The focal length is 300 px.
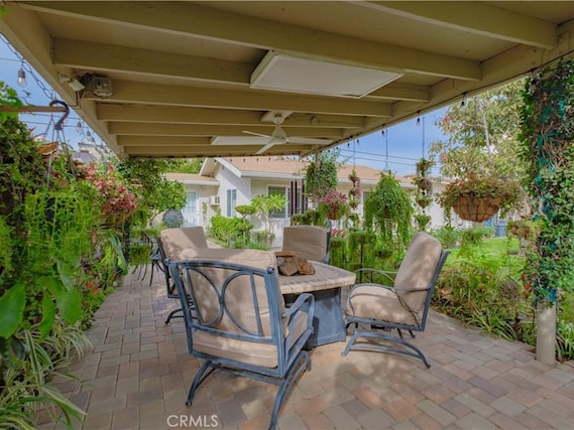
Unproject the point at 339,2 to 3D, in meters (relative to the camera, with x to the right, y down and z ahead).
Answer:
(0.36, -1.46, 2.08)

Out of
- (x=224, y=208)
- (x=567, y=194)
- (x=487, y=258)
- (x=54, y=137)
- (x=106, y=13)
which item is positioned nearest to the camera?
(x=54, y=137)

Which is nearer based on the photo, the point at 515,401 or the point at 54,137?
the point at 54,137

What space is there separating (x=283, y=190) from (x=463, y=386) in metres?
9.99

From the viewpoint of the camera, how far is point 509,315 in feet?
11.4

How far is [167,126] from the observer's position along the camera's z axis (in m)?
4.68

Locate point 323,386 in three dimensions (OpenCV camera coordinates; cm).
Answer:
(28, 132, 233)

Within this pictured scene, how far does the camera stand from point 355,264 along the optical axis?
17.1 feet

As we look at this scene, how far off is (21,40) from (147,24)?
785mm

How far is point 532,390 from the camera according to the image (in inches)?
90.5

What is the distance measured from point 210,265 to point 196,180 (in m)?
12.6

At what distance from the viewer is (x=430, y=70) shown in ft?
9.20

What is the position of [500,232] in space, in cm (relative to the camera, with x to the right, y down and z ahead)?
(867, 69, 1221)

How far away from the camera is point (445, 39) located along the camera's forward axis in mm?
2587

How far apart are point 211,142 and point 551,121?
15.0ft

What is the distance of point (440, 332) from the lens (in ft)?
11.0

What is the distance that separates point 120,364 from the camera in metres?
2.73

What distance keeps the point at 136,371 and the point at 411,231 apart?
3901mm

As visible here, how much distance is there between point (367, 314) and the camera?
111 inches

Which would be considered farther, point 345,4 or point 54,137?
point 345,4

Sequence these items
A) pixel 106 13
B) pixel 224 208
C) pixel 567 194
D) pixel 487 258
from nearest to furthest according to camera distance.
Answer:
pixel 106 13 → pixel 567 194 → pixel 487 258 → pixel 224 208

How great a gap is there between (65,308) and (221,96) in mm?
2932

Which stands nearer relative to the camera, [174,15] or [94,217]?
[94,217]
